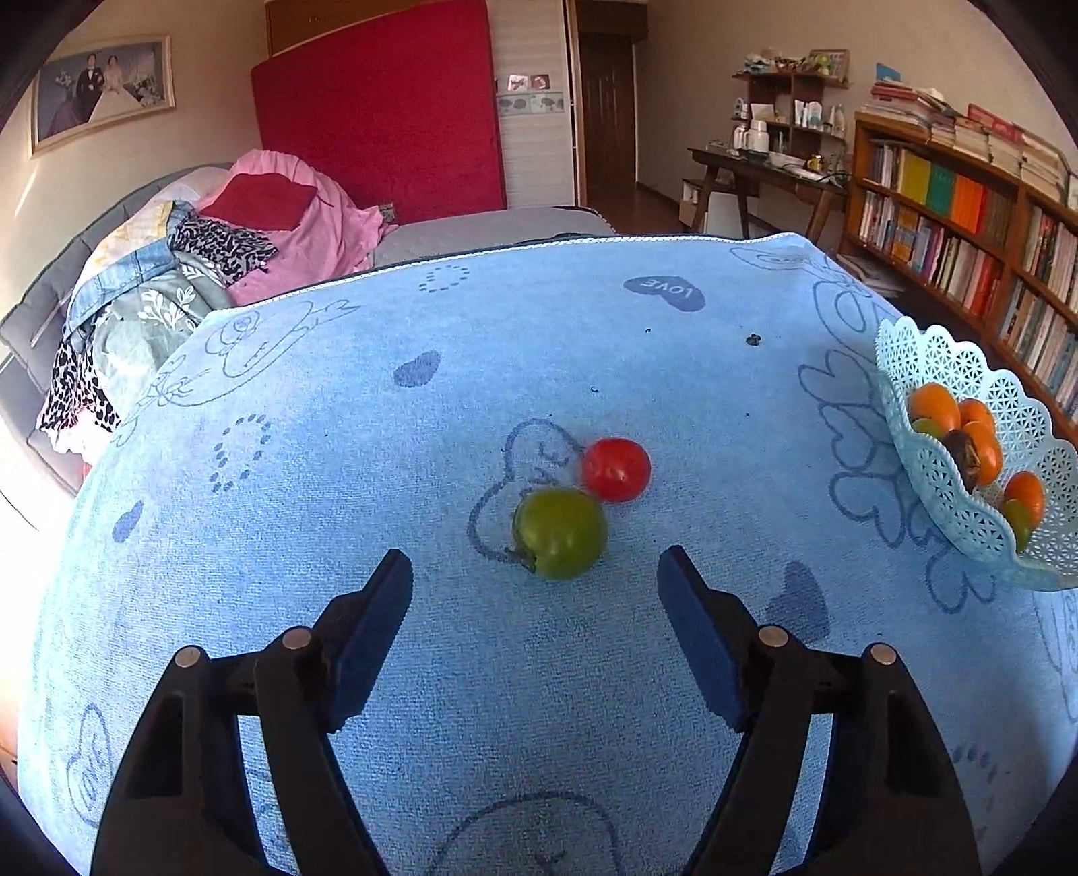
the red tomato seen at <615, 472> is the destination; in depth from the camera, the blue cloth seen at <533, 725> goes farther
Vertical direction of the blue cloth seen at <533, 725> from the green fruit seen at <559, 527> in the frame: down
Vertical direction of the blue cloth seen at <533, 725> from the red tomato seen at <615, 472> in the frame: down
